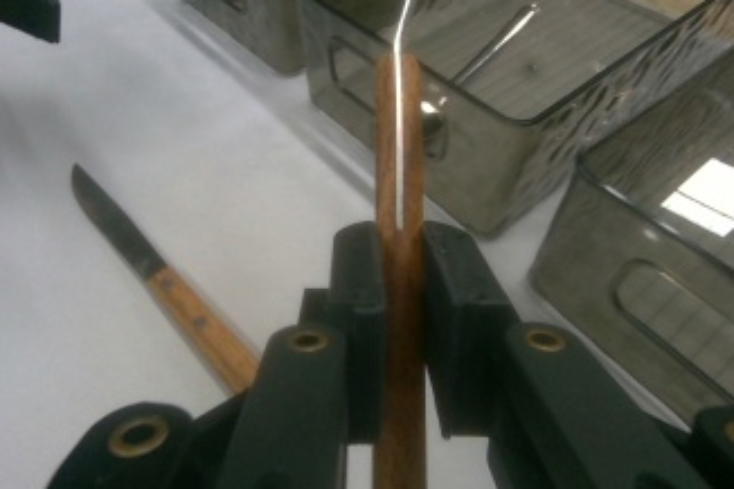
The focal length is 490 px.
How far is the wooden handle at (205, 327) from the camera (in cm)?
20.4
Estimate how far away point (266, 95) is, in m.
0.315
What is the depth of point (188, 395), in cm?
20.1
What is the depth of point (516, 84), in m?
0.312
